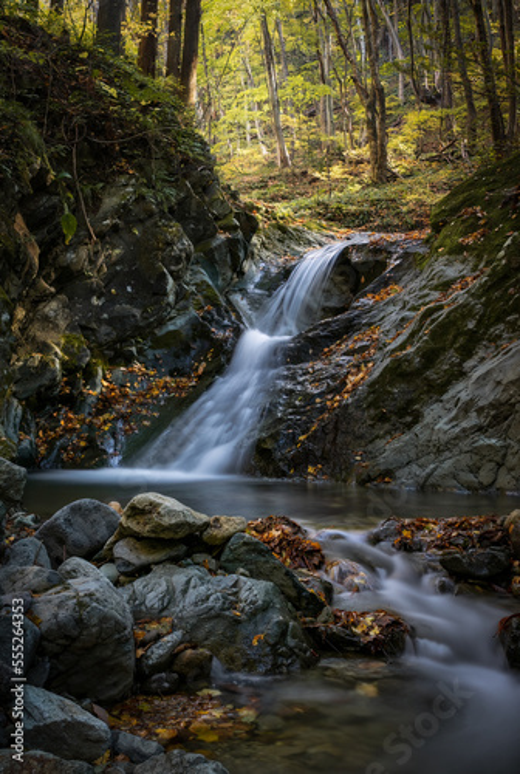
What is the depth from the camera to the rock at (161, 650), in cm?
312.0
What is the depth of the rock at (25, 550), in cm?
371.1
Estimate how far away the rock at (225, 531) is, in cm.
435.5
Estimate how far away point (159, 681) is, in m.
3.00
